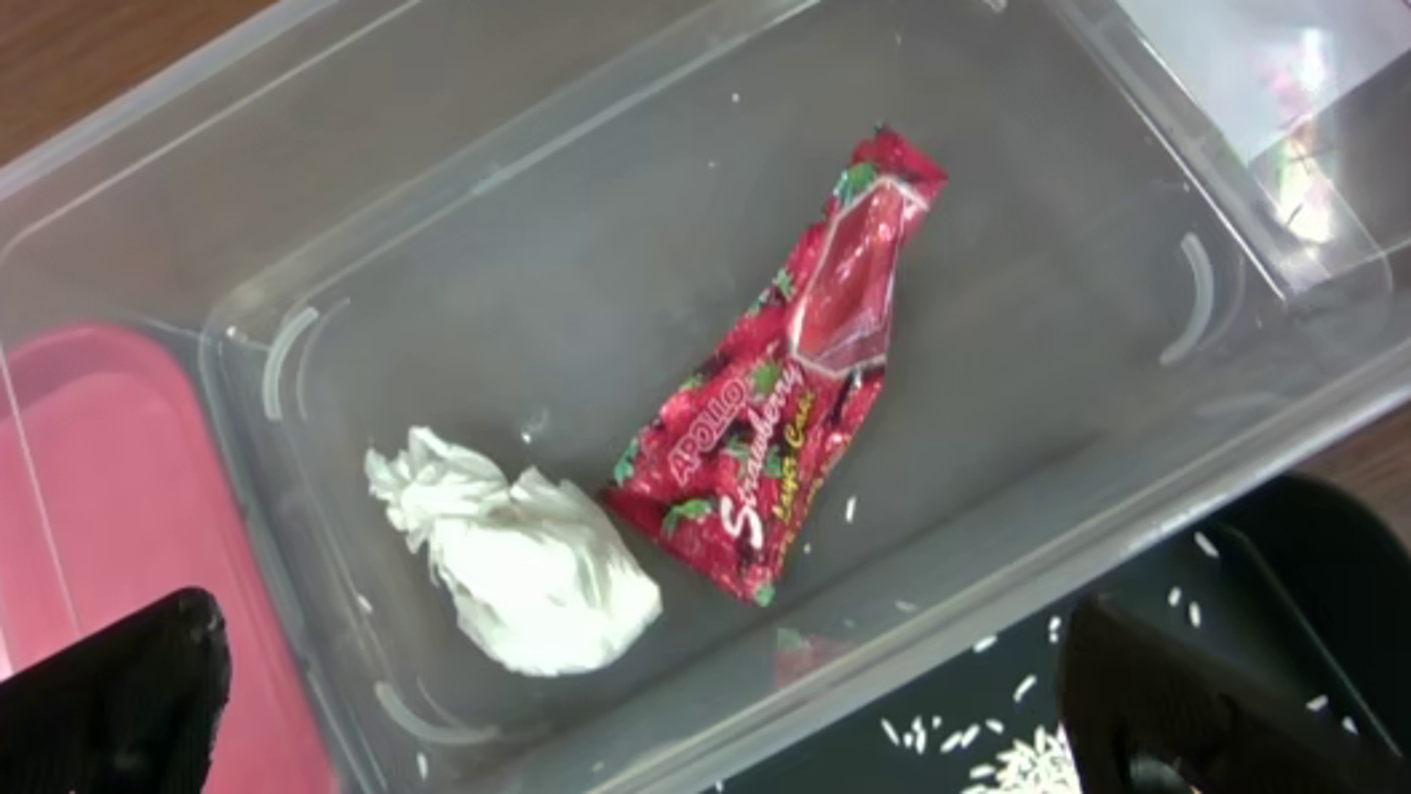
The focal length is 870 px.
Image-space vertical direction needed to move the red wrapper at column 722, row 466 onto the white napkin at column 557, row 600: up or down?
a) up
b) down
b

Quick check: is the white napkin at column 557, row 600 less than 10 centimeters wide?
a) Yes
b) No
a

